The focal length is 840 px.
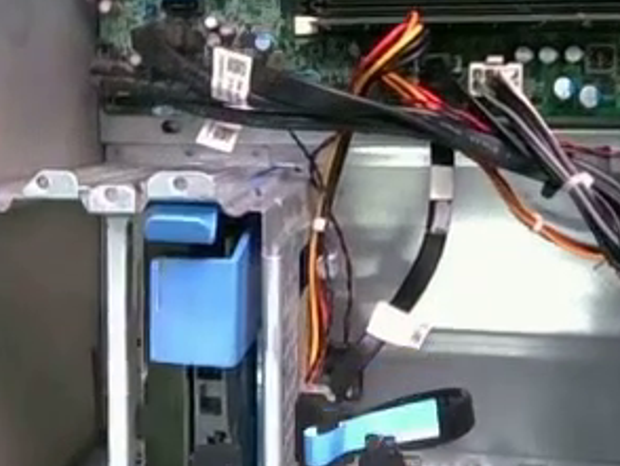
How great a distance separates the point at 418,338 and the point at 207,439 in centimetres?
12.6

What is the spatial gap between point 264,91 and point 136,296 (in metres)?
0.084

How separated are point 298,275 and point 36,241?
0.345 ft

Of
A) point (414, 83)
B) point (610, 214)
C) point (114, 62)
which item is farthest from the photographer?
point (114, 62)

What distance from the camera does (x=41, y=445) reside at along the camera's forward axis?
11.94 inches

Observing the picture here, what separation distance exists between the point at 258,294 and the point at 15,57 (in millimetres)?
124

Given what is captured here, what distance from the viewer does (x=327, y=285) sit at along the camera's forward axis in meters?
0.293

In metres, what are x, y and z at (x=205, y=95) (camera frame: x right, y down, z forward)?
(-0.035, -0.046, 0.274)

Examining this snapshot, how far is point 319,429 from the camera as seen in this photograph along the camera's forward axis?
0.175m

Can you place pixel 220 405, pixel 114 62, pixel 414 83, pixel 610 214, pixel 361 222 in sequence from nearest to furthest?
pixel 220 405
pixel 610 214
pixel 414 83
pixel 114 62
pixel 361 222

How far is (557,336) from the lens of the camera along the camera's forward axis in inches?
13.90

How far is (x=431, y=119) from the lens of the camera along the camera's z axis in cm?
26.9

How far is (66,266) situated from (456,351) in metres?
0.163

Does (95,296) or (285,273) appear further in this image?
(95,296)

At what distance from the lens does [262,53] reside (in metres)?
0.329

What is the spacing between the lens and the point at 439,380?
362 mm

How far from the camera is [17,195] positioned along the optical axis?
21.0cm

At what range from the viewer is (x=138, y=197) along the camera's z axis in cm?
20.3

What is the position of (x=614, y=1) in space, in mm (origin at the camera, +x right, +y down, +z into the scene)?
(111, -85, 307)

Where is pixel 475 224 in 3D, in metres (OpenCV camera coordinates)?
(0.067, -0.004, 0.350)

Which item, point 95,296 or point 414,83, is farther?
point 95,296

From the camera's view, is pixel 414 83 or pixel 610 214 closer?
pixel 610 214

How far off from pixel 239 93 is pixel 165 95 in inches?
1.26
